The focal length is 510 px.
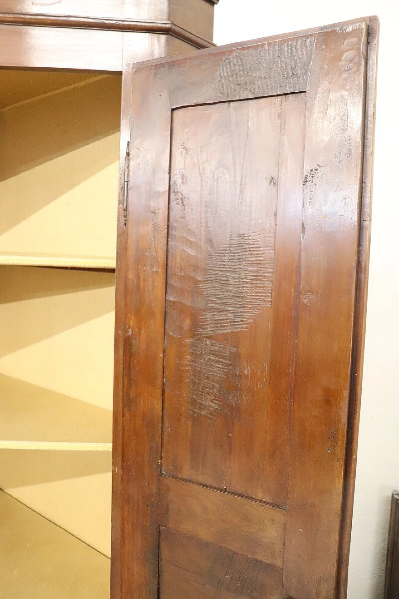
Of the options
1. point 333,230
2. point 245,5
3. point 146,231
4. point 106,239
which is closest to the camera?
point 333,230

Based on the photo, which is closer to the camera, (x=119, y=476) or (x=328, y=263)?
(x=328, y=263)

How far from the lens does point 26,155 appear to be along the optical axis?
5.93ft

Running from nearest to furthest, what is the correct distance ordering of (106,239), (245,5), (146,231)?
(146,231)
(245,5)
(106,239)

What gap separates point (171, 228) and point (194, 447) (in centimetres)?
47

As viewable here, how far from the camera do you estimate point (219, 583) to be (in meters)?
1.07

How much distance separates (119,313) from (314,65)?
650 millimetres

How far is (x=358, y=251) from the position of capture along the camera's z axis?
890 millimetres

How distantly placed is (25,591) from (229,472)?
836 millimetres

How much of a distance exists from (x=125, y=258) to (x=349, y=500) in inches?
26.7

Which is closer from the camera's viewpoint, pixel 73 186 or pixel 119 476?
pixel 119 476

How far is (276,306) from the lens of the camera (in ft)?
3.22

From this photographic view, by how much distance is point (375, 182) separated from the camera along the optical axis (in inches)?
54.7

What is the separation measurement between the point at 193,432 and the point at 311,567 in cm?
34

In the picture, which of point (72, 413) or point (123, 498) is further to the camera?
point (72, 413)

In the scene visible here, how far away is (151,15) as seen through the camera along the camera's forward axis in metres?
1.13

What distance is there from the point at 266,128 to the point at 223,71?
0.15 metres

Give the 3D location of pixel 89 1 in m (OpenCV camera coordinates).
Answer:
(-0.25, -0.67, 1.14)

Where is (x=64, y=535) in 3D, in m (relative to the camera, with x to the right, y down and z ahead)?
(-0.46, 0.81, 1.75)

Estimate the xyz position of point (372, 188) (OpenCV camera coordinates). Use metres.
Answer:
(0.31, -0.20, 0.90)

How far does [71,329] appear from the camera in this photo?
1.72m

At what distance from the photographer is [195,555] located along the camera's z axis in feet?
3.59

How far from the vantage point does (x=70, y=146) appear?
5.49ft
